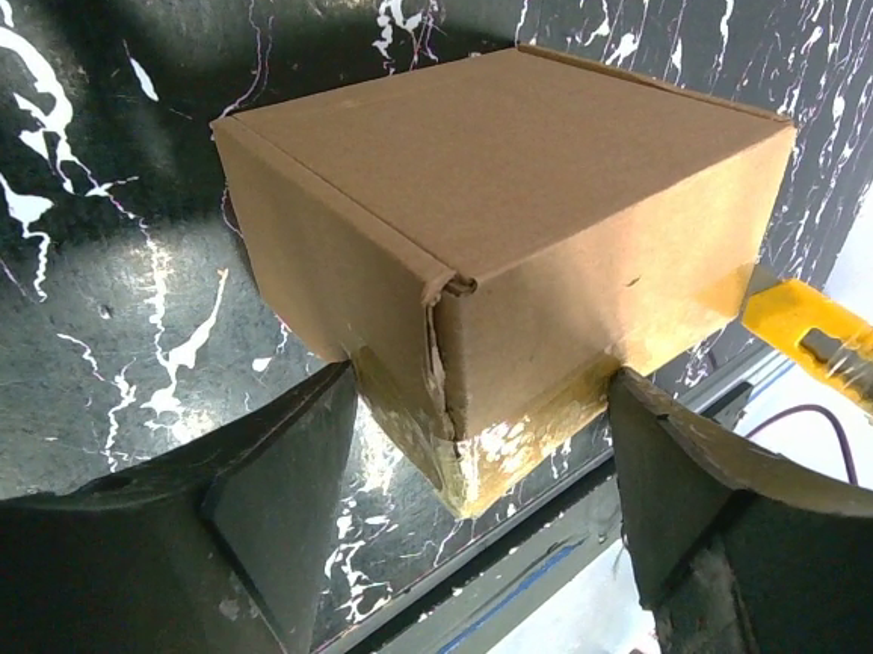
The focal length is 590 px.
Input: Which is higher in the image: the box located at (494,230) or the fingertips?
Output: the box located at (494,230)
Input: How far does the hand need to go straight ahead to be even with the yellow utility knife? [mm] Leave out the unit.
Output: 8
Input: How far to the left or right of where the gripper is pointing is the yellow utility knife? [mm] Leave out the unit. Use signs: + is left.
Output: -101
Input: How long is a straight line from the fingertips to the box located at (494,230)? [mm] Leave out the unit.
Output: 56
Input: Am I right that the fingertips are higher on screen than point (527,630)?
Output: yes
